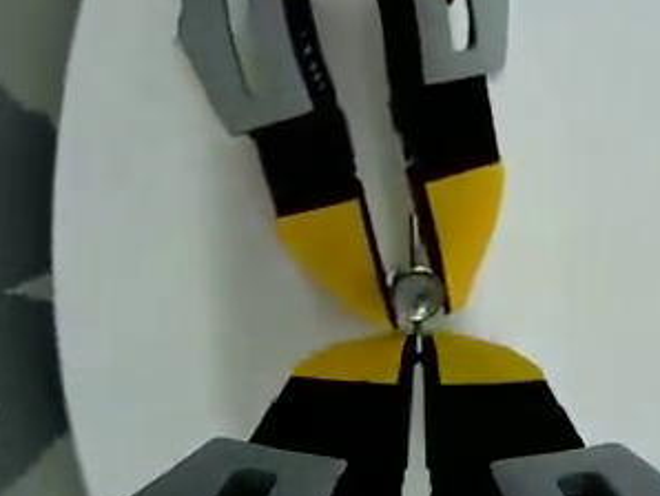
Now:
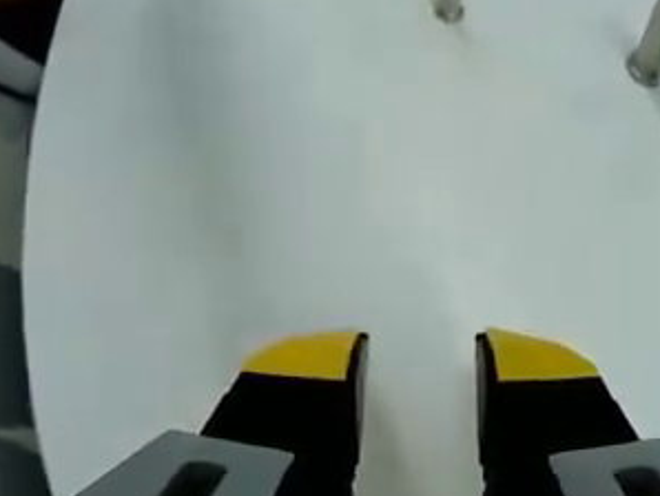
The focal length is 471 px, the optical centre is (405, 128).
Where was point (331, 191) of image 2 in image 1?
hidden
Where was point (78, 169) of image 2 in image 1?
[133, 61]
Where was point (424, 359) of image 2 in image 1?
hidden
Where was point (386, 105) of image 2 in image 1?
[539, 87]
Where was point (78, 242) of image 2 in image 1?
[124, 162]
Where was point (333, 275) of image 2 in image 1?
hidden
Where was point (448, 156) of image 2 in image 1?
[592, 176]
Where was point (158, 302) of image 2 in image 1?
[219, 267]
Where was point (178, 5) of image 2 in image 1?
out of view
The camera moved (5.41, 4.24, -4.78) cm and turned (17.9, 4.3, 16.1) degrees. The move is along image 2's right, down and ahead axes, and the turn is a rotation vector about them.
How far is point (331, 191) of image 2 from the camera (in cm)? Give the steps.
Match in image 1: hidden, so can't triangulate
Estimated depth ≈ 21.6 cm
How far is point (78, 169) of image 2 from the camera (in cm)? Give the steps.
Match in image 1: (133, 61)
Lens distortion: too large to triangulate
Estimated depth ≈ 23.1 cm
